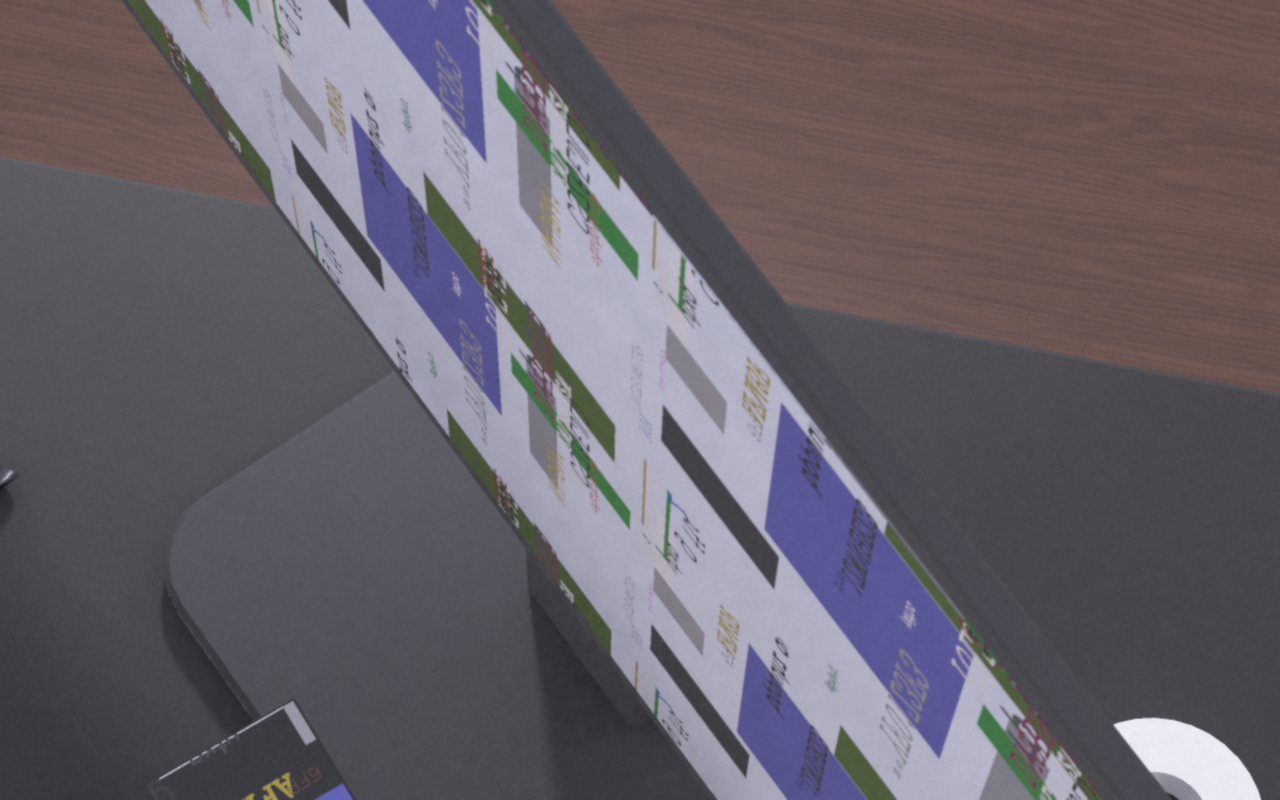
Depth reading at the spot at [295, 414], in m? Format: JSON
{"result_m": 1.24}
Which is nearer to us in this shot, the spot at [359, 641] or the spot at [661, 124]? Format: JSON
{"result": "spot at [359, 641]"}
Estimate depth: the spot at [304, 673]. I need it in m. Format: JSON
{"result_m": 1.20}
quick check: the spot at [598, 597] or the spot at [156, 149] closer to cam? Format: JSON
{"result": "spot at [598, 597]"}
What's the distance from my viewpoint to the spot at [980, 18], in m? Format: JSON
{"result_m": 2.23}
